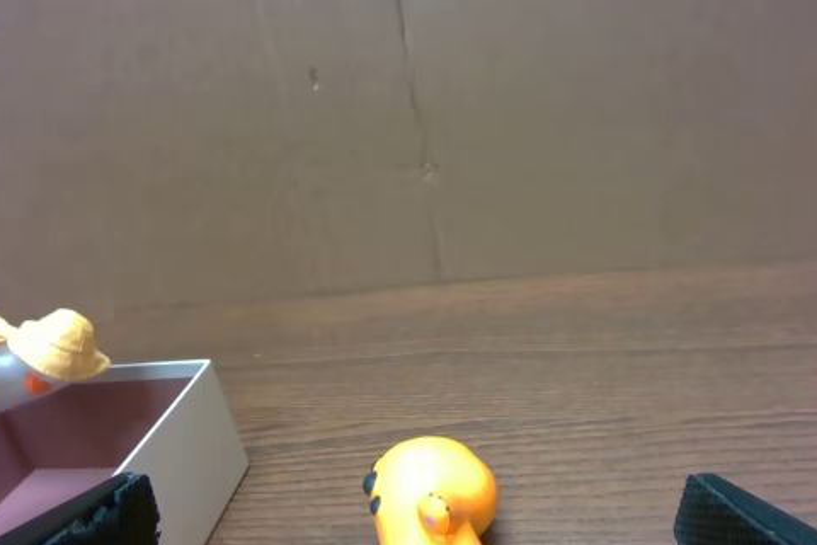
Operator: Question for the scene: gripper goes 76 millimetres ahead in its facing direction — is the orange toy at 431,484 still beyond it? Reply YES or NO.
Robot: YES.
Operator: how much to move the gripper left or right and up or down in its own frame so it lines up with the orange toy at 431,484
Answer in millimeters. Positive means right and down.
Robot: [+11, +126]
